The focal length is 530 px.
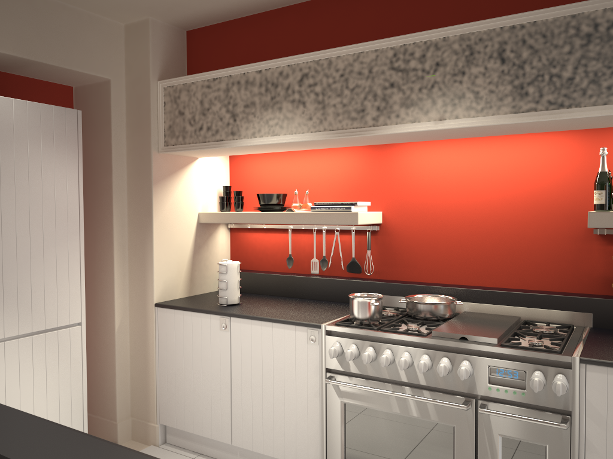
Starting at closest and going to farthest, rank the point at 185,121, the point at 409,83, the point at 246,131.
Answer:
the point at 409,83, the point at 246,131, the point at 185,121

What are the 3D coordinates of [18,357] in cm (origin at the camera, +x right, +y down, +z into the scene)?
(-156, 71, 288)

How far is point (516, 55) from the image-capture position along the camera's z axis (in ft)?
8.18

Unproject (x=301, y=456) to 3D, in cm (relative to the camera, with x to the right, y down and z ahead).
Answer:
(-3, 136, 312)

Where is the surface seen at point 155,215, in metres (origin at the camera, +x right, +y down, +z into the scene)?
(-1.06, -0.08, 3.74)

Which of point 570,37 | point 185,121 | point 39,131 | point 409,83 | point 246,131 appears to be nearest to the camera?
point 570,37

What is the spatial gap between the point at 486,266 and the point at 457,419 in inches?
42.2

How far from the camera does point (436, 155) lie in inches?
137

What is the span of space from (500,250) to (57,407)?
280 cm

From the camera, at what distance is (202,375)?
352 centimetres

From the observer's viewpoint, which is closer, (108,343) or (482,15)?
(482,15)

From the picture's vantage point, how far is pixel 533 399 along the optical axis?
2.42 metres

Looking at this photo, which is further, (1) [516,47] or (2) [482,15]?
(2) [482,15]

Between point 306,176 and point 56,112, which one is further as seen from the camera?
point 306,176

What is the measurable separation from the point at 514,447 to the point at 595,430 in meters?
0.37

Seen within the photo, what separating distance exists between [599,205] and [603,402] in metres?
0.99

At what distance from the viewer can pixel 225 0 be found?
3384 mm

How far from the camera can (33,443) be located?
1.45 m

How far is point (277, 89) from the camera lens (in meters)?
3.21

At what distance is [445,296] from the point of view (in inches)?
130

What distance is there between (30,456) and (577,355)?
214 cm

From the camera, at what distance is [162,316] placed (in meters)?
3.70

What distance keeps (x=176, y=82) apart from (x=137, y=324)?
5.71 ft
